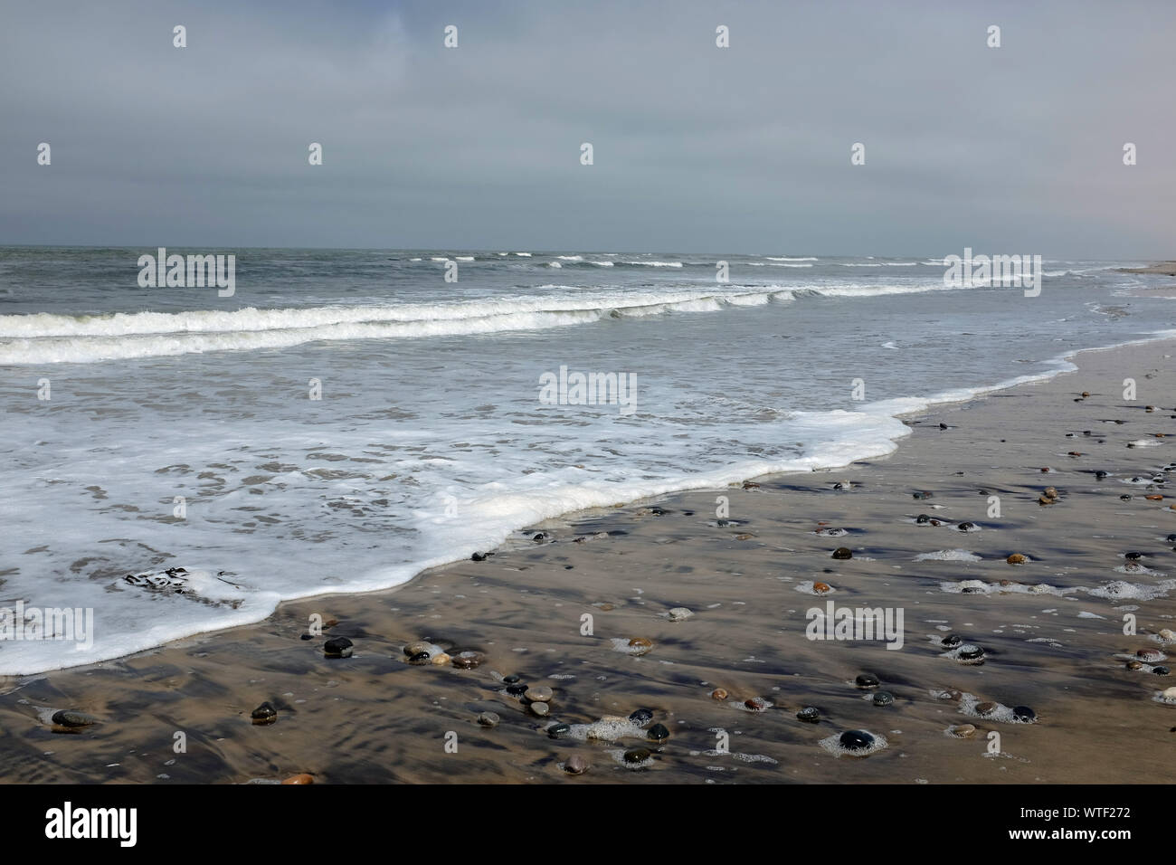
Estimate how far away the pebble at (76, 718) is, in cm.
300.0
